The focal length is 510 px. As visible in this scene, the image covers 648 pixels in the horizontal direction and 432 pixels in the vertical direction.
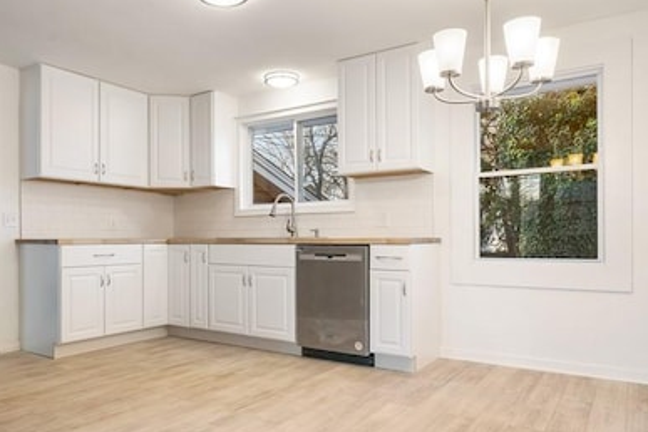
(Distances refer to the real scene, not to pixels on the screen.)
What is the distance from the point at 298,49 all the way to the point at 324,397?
8.31 ft

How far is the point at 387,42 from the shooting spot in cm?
388

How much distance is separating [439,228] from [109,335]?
112 inches

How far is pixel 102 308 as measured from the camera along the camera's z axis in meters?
4.03

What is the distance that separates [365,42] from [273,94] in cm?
137

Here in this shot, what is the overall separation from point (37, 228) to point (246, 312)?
1.95 m

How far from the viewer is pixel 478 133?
394 cm

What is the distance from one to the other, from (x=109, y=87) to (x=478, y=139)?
317cm

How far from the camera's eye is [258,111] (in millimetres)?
5058

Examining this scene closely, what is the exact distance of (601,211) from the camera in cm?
348

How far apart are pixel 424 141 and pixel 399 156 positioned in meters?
0.21

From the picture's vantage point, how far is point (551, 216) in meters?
3.68

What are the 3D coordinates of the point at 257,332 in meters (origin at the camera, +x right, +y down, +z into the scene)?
(-0.55, 0.95, 4.08)

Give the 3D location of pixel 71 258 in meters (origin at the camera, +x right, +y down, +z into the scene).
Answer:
(-1.96, 0.33, 3.83)

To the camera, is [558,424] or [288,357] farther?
[288,357]

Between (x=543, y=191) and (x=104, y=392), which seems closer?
(x=104, y=392)

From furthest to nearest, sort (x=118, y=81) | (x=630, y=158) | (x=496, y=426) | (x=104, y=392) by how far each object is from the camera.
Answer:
(x=118, y=81)
(x=630, y=158)
(x=104, y=392)
(x=496, y=426)

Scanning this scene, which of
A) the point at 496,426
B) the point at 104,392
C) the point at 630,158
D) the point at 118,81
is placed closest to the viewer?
the point at 496,426

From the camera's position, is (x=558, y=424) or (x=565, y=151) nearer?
(x=558, y=424)

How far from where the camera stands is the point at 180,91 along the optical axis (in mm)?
4946

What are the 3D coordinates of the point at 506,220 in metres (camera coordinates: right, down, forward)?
(1.31, 0.04, 3.84)

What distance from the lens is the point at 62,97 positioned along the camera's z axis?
4.19 m

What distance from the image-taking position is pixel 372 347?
3519 millimetres
